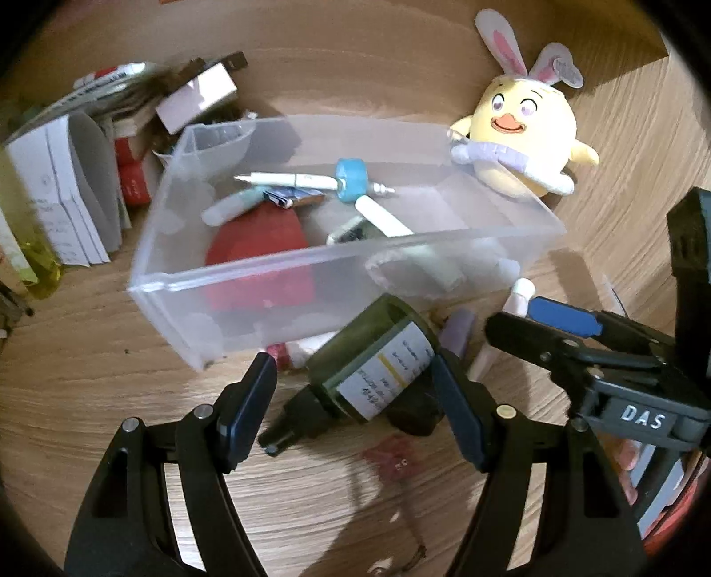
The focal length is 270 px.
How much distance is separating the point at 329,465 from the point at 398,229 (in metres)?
0.166

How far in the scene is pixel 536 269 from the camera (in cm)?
23.9

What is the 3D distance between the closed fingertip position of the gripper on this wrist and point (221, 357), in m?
0.075

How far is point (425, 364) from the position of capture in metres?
0.116

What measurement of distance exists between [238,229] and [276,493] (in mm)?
154

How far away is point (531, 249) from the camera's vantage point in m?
0.165

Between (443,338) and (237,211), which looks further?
(237,211)

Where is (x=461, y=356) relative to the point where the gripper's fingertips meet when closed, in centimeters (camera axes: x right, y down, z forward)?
(6.0, 0.4, 1.2)

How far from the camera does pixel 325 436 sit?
0.408 ft

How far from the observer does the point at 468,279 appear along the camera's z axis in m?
0.167

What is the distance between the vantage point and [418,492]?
0.110 metres

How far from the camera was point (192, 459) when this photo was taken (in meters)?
0.050

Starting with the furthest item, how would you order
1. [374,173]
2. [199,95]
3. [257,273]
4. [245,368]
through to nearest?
1. [374,173]
2. [199,95]
3. [245,368]
4. [257,273]

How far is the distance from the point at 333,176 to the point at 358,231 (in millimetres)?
92

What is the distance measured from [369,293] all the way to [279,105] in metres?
0.268

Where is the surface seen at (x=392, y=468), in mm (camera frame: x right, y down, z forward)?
(19, 93, 117)

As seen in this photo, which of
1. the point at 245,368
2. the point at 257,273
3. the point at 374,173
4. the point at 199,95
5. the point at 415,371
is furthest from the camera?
the point at 374,173

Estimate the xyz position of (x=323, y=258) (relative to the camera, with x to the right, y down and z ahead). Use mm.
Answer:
(-11, -10, 97)

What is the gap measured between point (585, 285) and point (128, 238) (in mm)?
488

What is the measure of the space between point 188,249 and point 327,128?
15.1cm

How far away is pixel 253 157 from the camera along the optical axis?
0.655 ft

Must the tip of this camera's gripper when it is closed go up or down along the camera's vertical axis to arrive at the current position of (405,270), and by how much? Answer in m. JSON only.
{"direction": "up", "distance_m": 0.043}

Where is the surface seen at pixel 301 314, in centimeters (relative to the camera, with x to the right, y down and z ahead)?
(-2.5, 1.3, 12.7)

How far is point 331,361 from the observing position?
0.113 m

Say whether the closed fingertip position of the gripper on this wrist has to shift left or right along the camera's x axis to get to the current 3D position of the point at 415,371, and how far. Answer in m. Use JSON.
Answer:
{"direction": "right", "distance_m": 0.027}

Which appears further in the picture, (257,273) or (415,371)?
(415,371)

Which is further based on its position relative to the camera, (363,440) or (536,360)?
(363,440)
